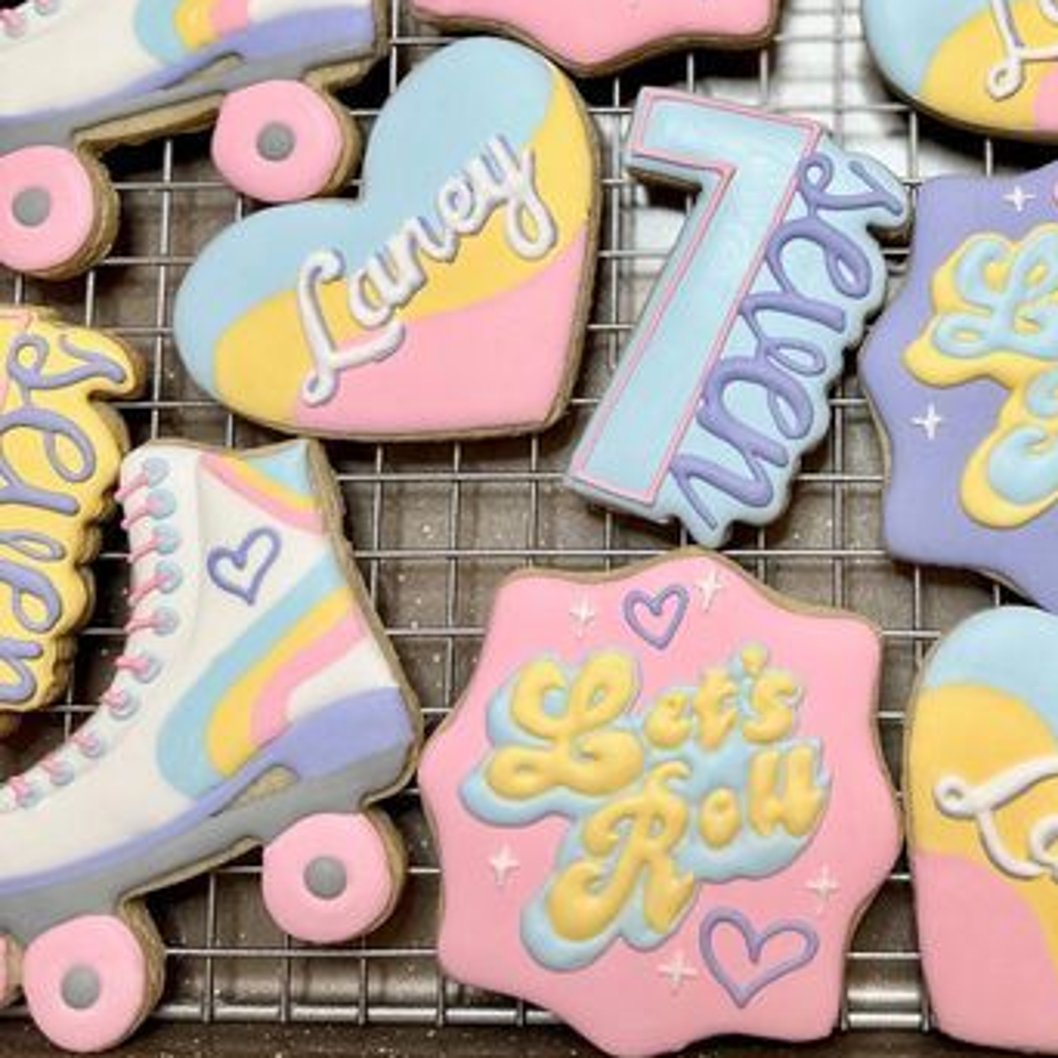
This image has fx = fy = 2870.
Prompt: need width of the decorated sugar cookie at (660,808)
Response: 8.8 cm

